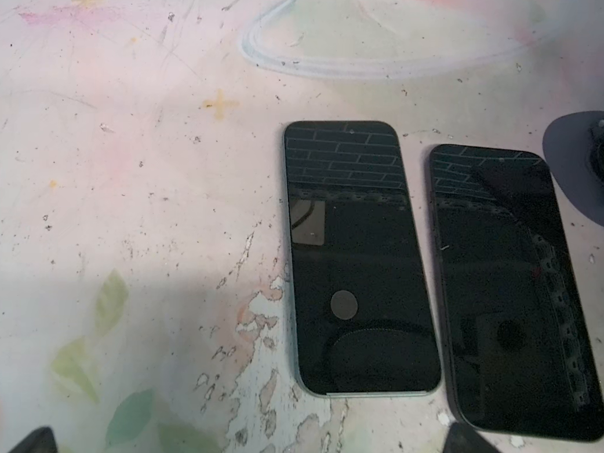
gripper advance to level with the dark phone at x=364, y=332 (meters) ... 0.09
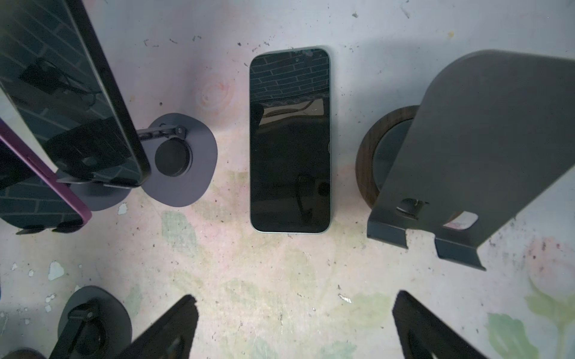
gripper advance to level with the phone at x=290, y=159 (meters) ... 0.11
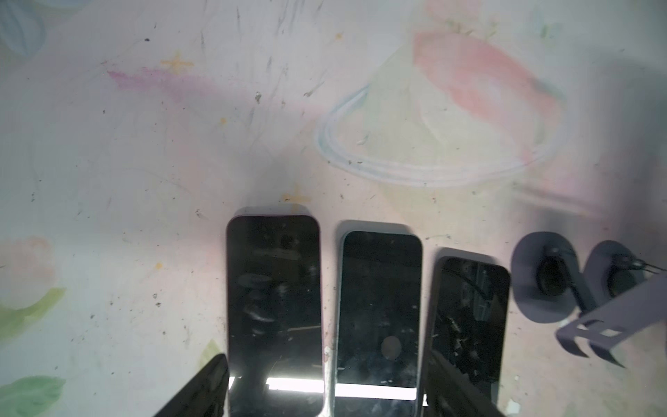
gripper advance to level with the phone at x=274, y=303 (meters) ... 0.08
